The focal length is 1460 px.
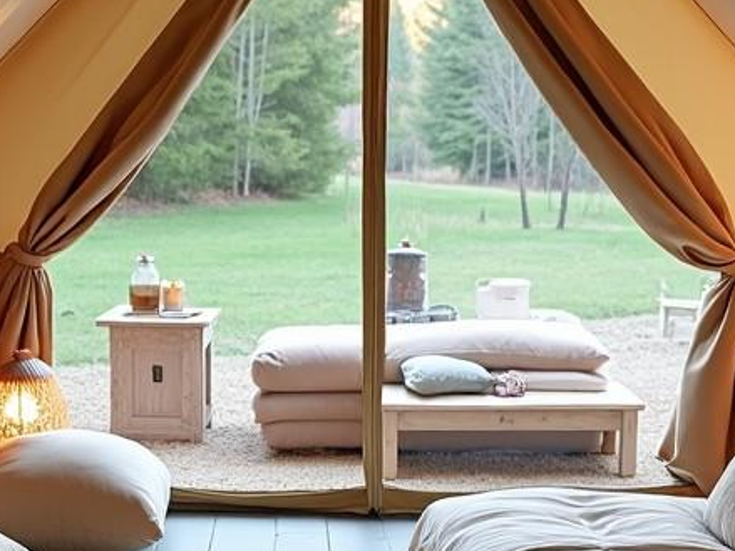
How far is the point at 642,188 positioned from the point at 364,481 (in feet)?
4.35

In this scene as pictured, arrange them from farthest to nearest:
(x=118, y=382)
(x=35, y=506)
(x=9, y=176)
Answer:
(x=118, y=382), (x=9, y=176), (x=35, y=506)

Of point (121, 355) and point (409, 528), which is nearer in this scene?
point (409, 528)

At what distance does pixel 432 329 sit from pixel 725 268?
4.41 ft

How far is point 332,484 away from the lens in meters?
5.07

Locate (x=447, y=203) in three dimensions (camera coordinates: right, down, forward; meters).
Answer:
(0.47, -0.42, 8.57)

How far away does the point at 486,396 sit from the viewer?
5.23 metres

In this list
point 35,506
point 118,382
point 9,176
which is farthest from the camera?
point 118,382

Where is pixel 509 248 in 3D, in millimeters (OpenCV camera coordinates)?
(843, -156, 8653)

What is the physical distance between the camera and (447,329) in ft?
18.5

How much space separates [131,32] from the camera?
4809 millimetres

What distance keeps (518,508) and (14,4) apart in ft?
6.71

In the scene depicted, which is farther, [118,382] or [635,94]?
[118,382]

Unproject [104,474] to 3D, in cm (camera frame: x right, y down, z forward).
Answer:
(-75, 57, 415)

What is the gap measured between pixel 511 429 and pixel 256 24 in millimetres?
3703

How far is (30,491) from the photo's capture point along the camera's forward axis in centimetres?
408

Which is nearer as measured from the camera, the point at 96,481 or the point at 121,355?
the point at 96,481

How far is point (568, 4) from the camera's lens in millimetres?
4577

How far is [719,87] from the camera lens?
15.9ft

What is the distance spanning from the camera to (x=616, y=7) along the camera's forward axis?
4795 millimetres

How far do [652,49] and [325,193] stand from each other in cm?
374

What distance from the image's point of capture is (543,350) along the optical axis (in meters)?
5.52

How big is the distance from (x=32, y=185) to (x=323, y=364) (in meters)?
1.33
